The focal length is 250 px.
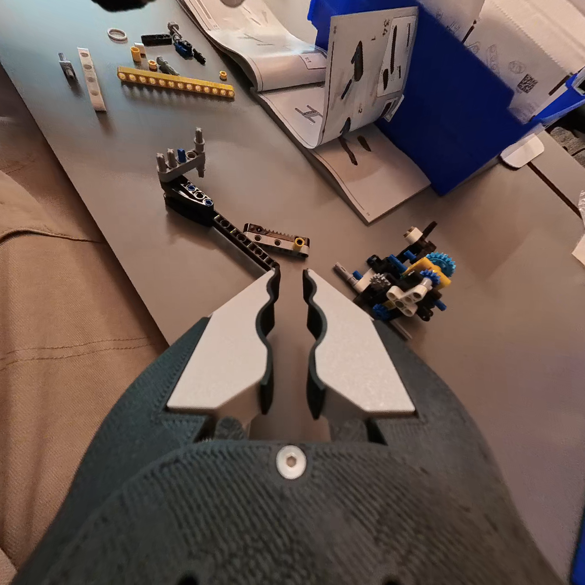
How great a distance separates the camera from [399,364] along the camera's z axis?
0.076m

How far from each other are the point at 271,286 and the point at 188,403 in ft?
0.212

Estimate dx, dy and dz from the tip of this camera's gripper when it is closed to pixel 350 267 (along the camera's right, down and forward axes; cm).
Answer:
(5.2, -0.7, 6.5)

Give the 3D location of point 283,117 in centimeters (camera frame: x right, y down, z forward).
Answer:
(-0.9, -18.7, 26.2)

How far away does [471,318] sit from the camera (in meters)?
0.237

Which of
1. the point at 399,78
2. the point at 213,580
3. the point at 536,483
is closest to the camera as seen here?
the point at 213,580

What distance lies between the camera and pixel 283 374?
16.7 centimetres

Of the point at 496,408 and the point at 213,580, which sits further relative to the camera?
the point at 496,408

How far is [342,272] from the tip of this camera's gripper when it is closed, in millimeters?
70

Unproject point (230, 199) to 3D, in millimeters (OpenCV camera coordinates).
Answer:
(-53, -80, 209)

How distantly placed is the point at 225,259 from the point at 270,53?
258 millimetres

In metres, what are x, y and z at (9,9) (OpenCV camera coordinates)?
(-0.250, -0.250, 0.217)

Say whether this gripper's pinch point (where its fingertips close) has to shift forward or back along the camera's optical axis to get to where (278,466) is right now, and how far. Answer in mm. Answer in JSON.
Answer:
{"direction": "back", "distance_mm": 103}

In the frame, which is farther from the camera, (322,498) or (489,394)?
(489,394)

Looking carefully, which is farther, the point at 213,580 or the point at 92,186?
the point at 92,186

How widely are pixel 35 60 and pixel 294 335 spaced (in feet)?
1.027

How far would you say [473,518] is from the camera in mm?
43

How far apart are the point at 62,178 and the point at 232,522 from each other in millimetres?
246

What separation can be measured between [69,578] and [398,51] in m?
0.352

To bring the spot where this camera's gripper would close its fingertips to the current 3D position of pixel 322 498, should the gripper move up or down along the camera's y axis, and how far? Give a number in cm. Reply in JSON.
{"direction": "down", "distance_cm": 5.2}

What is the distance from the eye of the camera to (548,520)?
0.181 meters

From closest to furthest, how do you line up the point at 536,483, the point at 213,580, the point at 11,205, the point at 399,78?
the point at 213,580
the point at 11,205
the point at 536,483
the point at 399,78

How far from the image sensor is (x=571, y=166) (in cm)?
45.4

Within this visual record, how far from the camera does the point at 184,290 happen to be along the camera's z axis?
16.9cm

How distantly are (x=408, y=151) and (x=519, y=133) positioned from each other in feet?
0.354

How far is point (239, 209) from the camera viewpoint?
0.208 meters

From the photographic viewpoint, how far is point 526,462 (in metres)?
0.194
